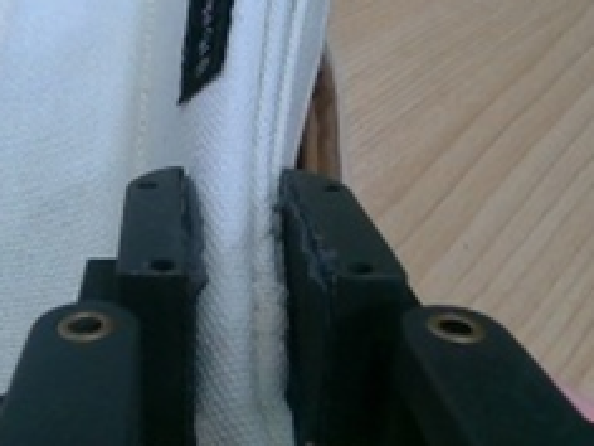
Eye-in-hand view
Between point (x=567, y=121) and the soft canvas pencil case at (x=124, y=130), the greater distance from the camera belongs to point (x=567, y=121).
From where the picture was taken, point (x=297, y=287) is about 98 millimeters away.
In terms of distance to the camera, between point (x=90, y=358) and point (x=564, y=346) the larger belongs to point (x=564, y=346).
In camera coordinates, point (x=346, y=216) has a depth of 99 millimeters.
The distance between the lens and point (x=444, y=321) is 81 millimeters.
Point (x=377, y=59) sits 250 millimeters from the camera.
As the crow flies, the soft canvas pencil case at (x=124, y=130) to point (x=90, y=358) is 127 millimeters.
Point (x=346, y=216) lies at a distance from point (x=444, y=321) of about 24 millimeters.
